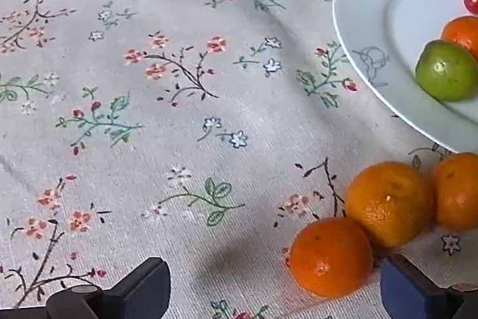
Q: Does moving the green lime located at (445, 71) to the image centre require increasing its x-coordinate?
A: no
Q: Suppose two grippers wait at opposite side edges of the image. Which one, right or left, has the longer reach to the plate located at (395, 0)?
A: left
